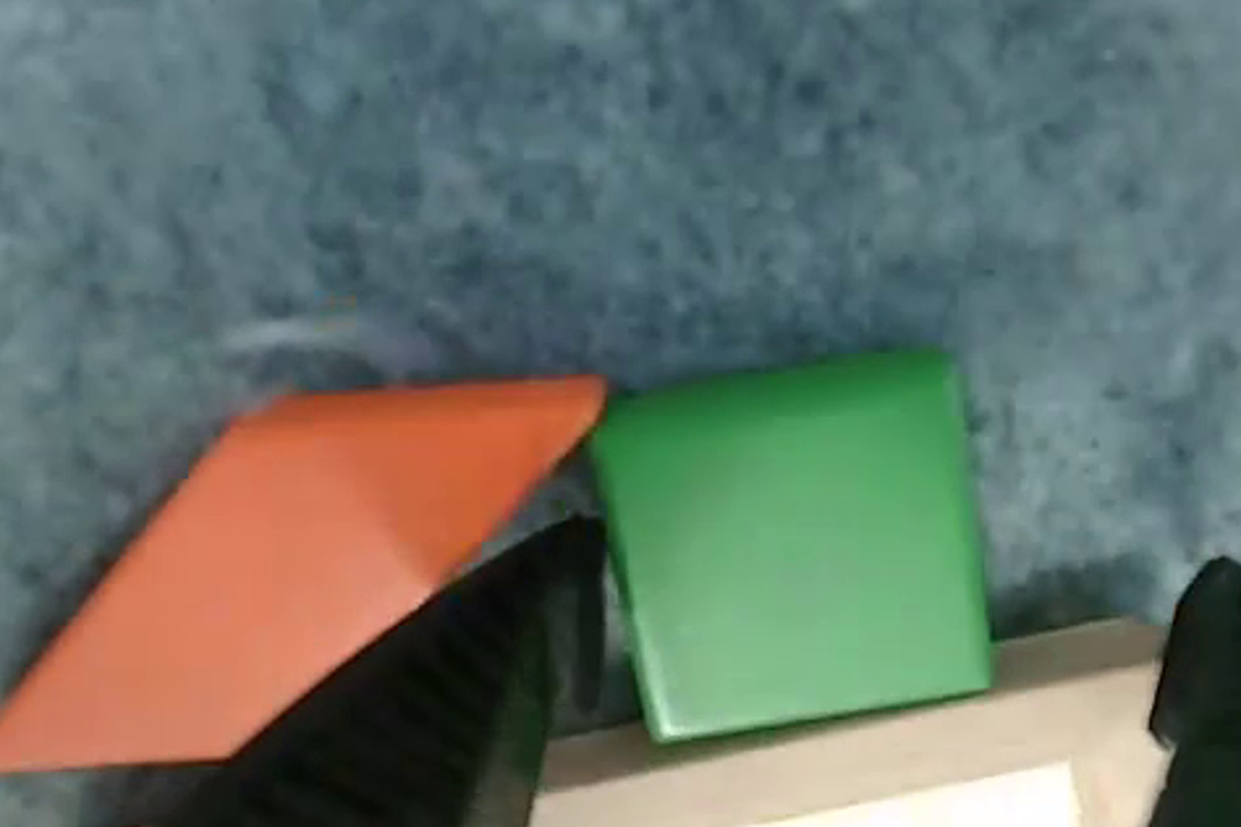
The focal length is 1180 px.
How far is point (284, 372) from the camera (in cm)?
11.5
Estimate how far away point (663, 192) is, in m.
0.11
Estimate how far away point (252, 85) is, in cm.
10.7
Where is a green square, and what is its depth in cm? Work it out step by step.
Location: (791, 509)
Edge pixels: (616, 573), (975, 514)
Size in the image = √((975 - 616)² + (573 - 514)²) = 364 px
Real size ≈ 3.5 cm
Depth = focal length × real size / size in the image = 1180 × 3.5 / 364 = 11.3 cm
